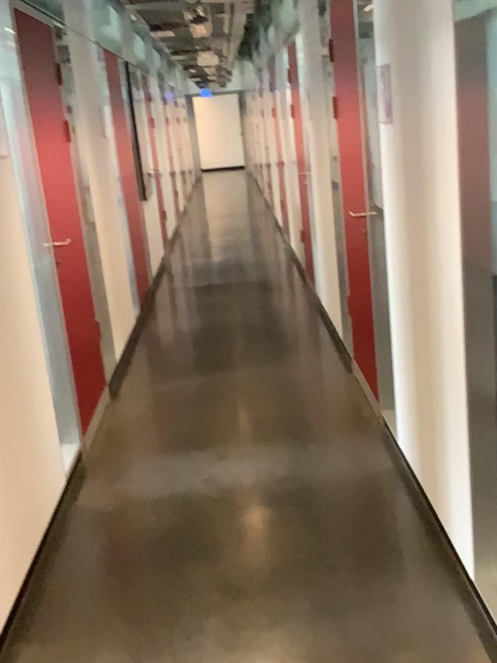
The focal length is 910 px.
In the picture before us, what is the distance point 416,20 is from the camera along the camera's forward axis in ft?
9.17

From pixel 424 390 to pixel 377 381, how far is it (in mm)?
1430

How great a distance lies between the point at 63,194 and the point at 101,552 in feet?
6.25

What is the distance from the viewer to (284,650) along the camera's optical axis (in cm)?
273

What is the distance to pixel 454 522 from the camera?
3150 mm

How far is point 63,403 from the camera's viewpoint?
4249 mm

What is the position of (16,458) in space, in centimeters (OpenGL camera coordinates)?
(-81, -45, -321)

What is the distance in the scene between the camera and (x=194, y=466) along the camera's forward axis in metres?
4.34

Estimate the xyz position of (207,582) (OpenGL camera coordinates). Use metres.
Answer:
(-0.14, -0.89, -3.21)

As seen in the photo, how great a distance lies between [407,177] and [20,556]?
1.84 metres

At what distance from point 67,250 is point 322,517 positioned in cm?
187

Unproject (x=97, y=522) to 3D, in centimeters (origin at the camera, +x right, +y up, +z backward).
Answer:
(-63, -80, -381)

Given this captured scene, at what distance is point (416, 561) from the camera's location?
3.19m

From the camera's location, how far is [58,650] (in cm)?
287

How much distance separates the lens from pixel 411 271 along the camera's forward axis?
3093 millimetres

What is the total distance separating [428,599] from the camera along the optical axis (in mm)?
2927
